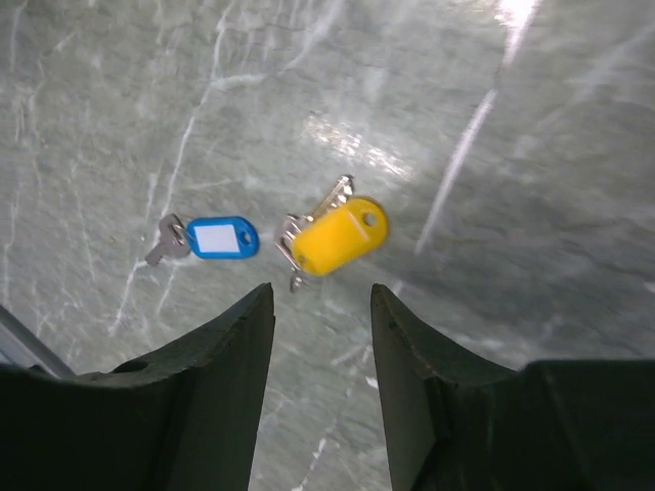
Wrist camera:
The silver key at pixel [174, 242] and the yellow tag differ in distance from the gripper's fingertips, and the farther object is the silver key.
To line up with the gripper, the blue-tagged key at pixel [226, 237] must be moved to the right in this image.
